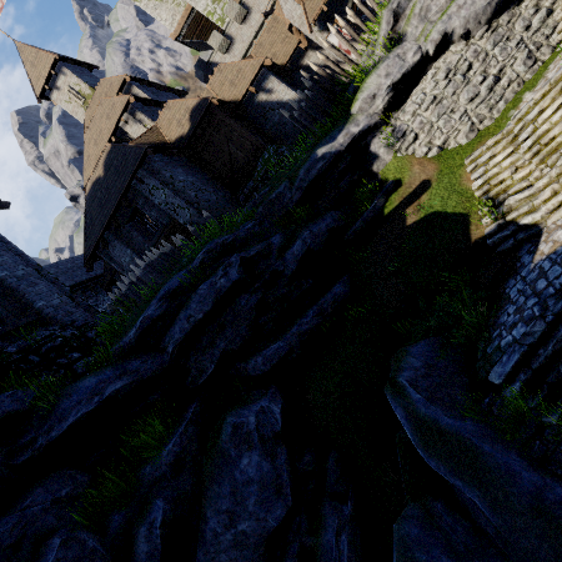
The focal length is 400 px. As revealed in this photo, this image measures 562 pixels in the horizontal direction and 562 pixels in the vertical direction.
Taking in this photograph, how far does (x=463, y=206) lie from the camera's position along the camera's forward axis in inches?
430

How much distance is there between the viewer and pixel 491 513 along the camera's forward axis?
18.2 feet

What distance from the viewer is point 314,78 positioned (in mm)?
15489

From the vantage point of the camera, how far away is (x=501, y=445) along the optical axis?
19.9ft

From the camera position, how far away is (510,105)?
440 inches

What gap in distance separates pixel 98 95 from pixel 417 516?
110 ft

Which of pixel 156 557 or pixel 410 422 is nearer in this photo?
pixel 410 422

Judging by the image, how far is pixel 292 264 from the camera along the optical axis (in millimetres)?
11332

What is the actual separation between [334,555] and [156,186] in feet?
53.2

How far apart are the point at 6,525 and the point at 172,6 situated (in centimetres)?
5131

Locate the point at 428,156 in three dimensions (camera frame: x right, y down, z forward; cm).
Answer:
(492, -414, 1242)

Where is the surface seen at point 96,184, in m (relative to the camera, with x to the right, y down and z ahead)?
(-9.44, -5.17, 21.69)

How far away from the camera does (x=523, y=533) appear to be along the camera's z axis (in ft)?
17.0

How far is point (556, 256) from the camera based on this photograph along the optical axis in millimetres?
7241

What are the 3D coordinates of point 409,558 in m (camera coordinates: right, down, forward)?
(1.76, 3.70, 5.60)

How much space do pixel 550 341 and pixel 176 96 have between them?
111 feet

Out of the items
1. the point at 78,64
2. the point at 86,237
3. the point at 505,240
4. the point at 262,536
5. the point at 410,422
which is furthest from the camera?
the point at 78,64

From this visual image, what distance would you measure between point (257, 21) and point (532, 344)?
37822mm

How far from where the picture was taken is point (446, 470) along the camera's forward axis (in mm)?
6143

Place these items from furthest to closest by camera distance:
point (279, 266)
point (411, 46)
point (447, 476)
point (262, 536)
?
point (411, 46) > point (279, 266) > point (262, 536) > point (447, 476)

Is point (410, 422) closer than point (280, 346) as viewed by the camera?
Yes

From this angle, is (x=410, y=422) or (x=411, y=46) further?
(x=411, y=46)

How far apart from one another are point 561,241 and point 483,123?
605cm
